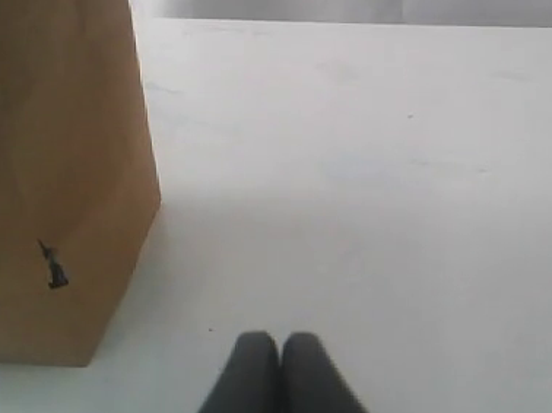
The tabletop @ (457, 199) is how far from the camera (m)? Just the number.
0.465
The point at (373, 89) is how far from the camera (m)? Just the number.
0.604
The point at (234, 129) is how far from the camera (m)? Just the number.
0.548
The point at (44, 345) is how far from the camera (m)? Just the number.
0.336
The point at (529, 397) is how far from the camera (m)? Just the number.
0.329
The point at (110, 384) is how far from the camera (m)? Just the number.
0.330
